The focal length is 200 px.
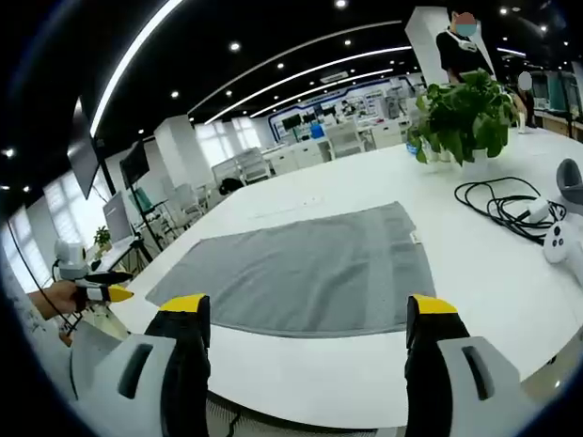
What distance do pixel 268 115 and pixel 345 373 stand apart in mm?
6750

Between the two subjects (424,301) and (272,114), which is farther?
(272,114)

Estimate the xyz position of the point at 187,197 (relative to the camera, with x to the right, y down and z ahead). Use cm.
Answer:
(-199.1, -37.6, 344.2)

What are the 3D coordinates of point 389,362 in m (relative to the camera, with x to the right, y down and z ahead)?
(0.105, 0.162, 0.159)

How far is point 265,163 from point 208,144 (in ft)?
10.832

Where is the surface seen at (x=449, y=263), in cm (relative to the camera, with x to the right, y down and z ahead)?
(24.1, 7.3, 23.2)

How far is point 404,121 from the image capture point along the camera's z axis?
86.60 inches

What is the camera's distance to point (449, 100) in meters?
0.309

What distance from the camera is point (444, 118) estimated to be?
35.9cm

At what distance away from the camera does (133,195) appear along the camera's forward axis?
5.189 feet

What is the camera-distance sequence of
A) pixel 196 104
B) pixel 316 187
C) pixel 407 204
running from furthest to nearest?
pixel 196 104
pixel 316 187
pixel 407 204

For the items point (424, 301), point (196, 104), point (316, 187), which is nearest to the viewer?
point (424, 301)

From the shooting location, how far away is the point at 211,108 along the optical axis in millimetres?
4851

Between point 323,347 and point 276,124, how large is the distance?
6.576 m

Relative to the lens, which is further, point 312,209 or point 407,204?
point 312,209

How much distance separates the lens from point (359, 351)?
0.618 feet

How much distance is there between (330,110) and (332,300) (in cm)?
613.1

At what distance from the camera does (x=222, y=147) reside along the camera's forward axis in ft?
18.735

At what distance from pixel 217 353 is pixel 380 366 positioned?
0.775 ft

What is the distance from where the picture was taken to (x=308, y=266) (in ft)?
1.233

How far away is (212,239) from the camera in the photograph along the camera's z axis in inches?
27.81

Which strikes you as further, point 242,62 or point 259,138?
point 259,138

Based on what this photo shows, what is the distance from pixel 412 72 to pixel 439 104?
6.971 m
